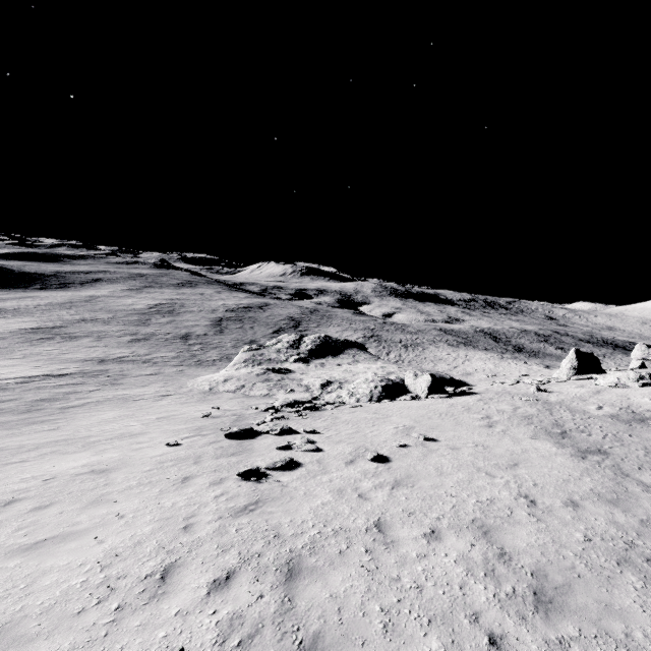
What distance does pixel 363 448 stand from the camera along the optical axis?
478 inches

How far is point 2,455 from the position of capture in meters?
11.9

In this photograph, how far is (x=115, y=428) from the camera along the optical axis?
15719 millimetres

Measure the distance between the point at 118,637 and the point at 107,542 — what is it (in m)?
2.66

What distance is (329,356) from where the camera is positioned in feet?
146

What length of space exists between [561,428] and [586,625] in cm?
1166

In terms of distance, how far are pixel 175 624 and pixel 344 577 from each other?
2.61 metres

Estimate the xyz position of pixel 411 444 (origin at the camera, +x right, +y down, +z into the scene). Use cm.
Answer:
(329, 453, 1245)

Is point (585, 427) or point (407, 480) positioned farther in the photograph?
point (585, 427)

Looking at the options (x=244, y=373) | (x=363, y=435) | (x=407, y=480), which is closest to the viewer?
(x=407, y=480)

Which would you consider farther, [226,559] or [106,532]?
[106,532]

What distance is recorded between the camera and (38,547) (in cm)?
643

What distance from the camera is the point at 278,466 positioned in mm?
10188

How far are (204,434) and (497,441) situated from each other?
1228 centimetres

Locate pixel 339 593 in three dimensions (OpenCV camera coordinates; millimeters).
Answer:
(218, 4255, 5168)

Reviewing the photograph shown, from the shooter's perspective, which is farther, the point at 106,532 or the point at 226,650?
the point at 106,532

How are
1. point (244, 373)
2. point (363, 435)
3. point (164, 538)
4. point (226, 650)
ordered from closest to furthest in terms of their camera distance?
1. point (226, 650)
2. point (164, 538)
3. point (363, 435)
4. point (244, 373)

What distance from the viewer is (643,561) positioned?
6109 millimetres

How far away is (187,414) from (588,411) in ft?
71.8

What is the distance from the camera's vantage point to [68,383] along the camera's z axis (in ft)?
87.9

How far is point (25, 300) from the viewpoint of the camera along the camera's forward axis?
78.8 m

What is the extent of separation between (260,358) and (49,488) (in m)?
32.6

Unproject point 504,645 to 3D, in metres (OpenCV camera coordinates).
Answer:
(2.39, 4.29, 4.36)
